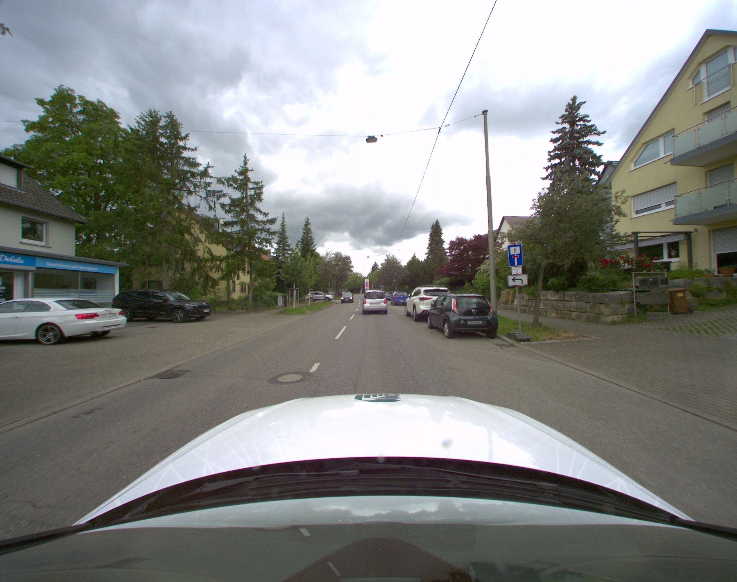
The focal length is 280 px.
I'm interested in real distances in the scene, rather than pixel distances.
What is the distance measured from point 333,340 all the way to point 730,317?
1243cm

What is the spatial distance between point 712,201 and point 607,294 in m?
6.77

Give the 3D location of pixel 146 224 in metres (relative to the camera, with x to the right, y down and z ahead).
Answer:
(-13.85, -3.93, 16.84)

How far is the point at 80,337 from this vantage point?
857cm

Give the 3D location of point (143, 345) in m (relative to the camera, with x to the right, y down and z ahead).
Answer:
(-7.09, 1.71, 8.48)

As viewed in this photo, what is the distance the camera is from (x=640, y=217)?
15718 mm

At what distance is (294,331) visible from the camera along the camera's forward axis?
453 inches

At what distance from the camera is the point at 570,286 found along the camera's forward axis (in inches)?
498

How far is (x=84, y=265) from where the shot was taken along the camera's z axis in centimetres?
1356

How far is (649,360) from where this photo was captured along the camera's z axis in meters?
5.58

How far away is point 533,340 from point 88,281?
865 inches

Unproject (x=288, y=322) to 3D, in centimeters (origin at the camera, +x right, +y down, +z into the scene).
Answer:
(-469, 179, 1527)

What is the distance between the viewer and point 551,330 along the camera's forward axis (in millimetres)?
9238

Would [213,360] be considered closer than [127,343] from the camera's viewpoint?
Yes

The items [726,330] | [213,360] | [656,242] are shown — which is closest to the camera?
[213,360]

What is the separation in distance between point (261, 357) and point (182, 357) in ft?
6.96

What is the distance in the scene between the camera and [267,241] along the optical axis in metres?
22.1

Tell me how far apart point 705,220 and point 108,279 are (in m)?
30.0

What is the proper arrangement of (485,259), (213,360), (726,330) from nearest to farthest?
1. (213,360)
2. (726,330)
3. (485,259)

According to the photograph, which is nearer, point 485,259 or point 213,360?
point 213,360

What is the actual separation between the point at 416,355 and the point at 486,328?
3.27m

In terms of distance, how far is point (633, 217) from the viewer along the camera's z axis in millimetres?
16068

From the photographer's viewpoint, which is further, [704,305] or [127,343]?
[704,305]
